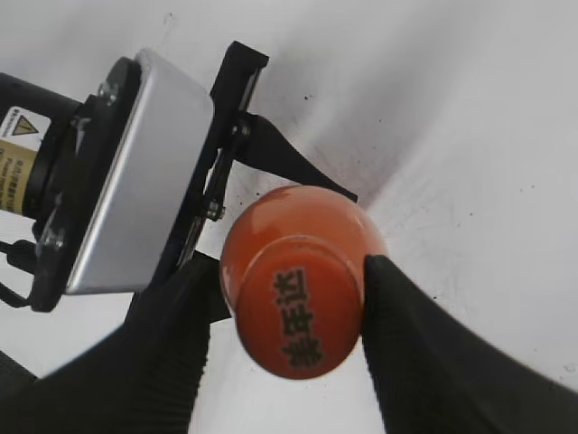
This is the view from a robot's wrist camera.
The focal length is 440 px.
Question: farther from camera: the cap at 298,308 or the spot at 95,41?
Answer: Depth comparison of the cap at 298,308 and the spot at 95,41: the farther is the spot at 95,41.

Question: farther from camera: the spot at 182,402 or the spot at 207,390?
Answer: Depth comparison of the spot at 182,402 and the spot at 207,390: the farther is the spot at 207,390.

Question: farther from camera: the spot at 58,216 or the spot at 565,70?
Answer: Depth comparison of the spot at 58,216 and the spot at 565,70: the farther is the spot at 565,70.

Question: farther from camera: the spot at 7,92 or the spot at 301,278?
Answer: Depth comparison of the spot at 7,92 and the spot at 301,278: the farther is the spot at 7,92.

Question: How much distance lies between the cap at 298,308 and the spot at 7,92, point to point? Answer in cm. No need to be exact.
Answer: The distance separating the cap at 298,308 and the spot at 7,92 is roughly 15 cm.

